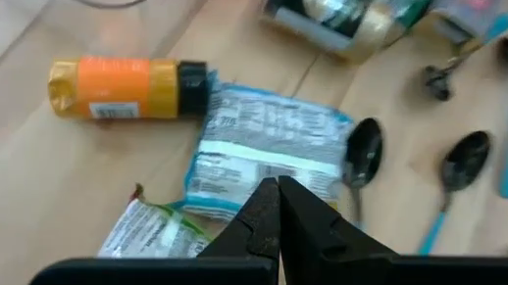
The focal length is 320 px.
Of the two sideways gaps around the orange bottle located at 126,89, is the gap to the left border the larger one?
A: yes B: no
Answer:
B
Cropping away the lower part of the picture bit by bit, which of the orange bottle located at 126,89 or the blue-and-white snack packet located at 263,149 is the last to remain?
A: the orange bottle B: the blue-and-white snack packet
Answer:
A
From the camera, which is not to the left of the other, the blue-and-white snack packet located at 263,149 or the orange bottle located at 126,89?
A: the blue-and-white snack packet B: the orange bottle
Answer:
A
